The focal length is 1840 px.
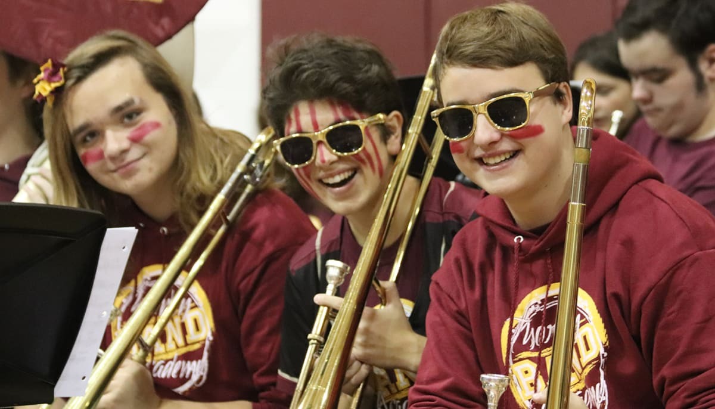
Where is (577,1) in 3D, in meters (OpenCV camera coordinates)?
(0.83, -0.76, 6.92)

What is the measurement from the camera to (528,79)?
329 centimetres

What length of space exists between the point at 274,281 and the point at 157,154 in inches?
18.6

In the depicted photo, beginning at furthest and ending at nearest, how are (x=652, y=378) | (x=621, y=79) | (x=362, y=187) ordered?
(x=621, y=79) → (x=362, y=187) → (x=652, y=378)

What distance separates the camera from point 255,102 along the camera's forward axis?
851 cm

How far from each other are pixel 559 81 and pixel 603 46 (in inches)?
129

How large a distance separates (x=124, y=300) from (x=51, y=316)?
64.7 inches

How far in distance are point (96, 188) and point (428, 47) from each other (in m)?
2.64

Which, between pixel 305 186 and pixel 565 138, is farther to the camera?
pixel 305 186

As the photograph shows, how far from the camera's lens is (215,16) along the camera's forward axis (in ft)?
28.1

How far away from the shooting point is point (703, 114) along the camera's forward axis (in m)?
5.75

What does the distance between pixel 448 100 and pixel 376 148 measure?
0.96 m

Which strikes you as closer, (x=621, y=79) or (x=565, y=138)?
(x=565, y=138)

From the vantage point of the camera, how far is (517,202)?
3.41 metres

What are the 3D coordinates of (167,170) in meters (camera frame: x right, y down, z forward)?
(-0.50, -0.09, 4.87)

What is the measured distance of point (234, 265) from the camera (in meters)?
4.68

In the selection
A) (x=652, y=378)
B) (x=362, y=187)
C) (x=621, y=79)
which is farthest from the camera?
(x=621, y=79)

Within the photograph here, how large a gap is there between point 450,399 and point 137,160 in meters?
1.54

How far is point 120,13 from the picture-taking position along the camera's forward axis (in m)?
5.67

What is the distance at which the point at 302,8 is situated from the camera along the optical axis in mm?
7891

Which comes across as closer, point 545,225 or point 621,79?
point 545,225

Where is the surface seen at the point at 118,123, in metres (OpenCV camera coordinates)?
(-0.62, -0.21, 4.75)

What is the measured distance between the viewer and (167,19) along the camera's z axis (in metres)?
5.65
